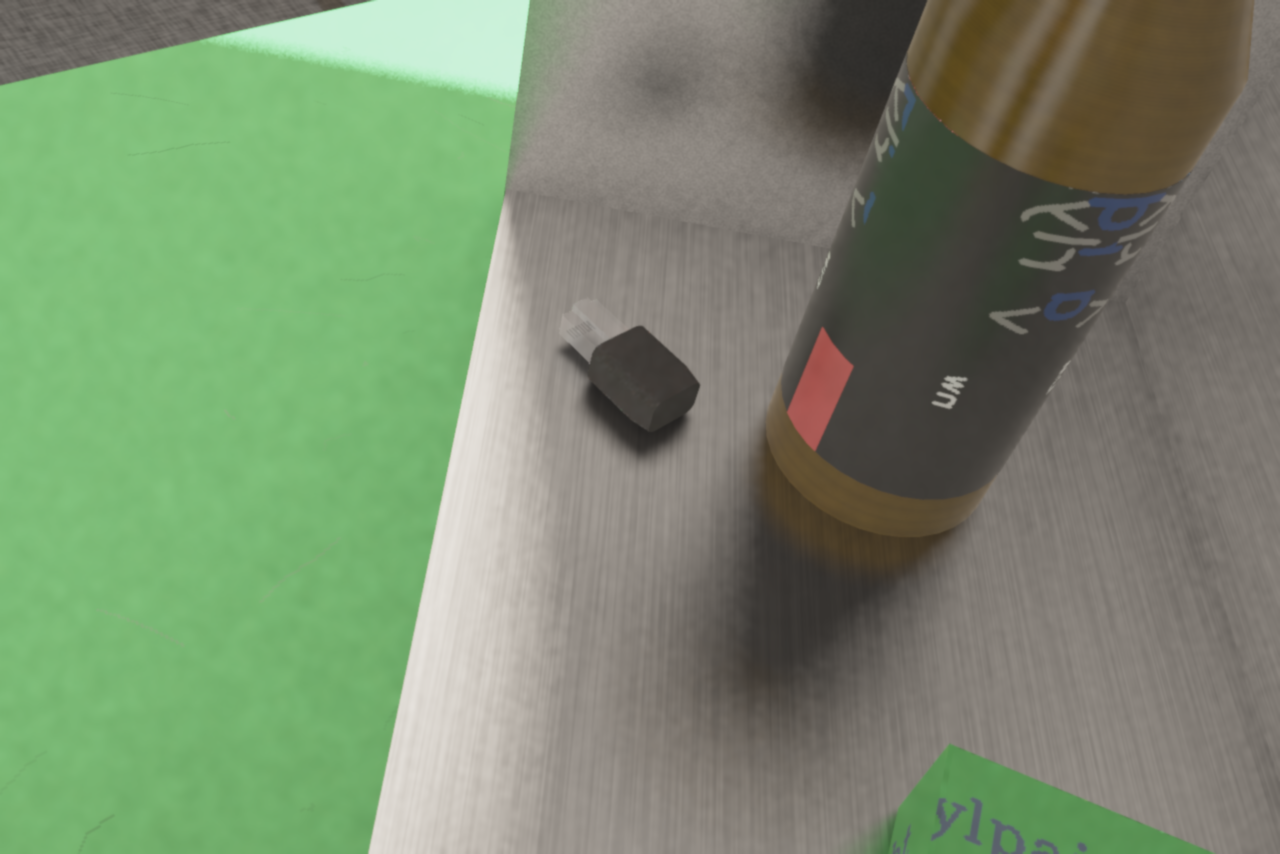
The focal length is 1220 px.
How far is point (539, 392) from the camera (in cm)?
30.7
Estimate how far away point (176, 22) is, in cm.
168.9
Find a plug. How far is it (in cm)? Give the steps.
Position in the image: (630, 366)
Edge pixels: (572, 309), (681, 415)
Span in the image = √((681 - 572)² + (415 - 309)²) = 152 px
Actual span ≈ 4.0 cm
Distance = focal length · actual span / span in the image = 1220 · 4.0 / 152 = 32.1 cm
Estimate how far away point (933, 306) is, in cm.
24.7
